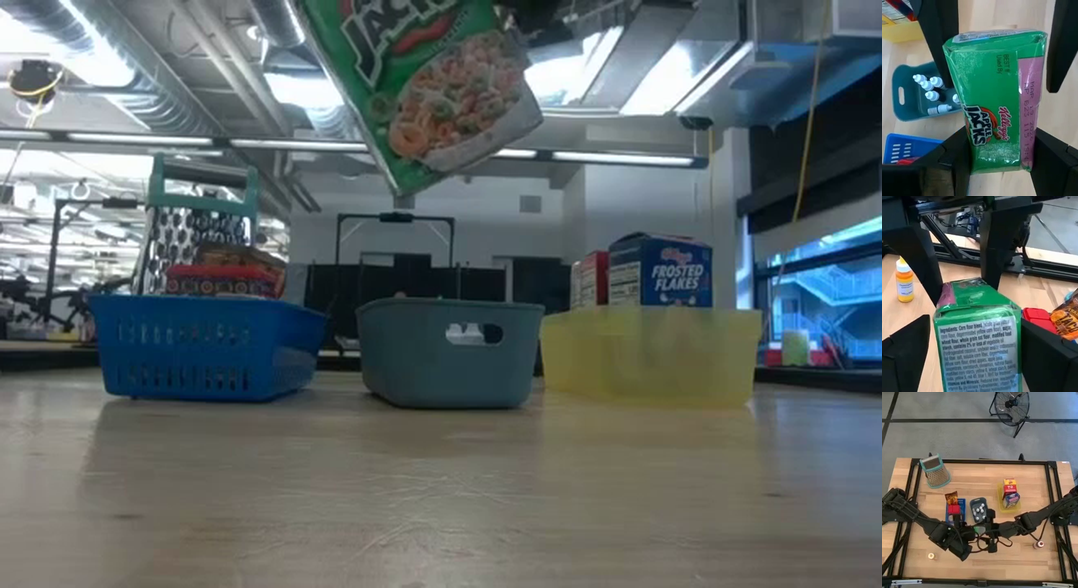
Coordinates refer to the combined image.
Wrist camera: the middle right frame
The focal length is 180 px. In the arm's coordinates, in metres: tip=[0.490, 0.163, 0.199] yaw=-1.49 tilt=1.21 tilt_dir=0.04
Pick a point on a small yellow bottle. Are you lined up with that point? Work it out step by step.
Small yellow bottle: at (905, 280)
Spot straight below the gripper: (971, 323)
Error right in the image: about -0.095 m
Error up in the image: about 0.211 m
Image right, in the arm's axes = (cos(yaw), sin(yaw)) = (cos(-1.49), sin(-1.49)) = (0.081, -0.997)
Image up, in the arm's axes = (-sin(yaw), cos(yaw)) = (0.997, 0.081)
Move = error right * image right + error up * image up = -0.095 * (0.081, -0.997) + 0.211 * (0.997, 0.081) = (0.203, 0.112) m
New position = tip + move = (0.490, 0.163) + (0.203, 0.112) = (0.693, 0.275) m
Distance to move = sqrt(0.203^2 + 0.112^2) = 0.232 m
Lined up (within 0.02 m)? 0.232 >= 0.02, so no
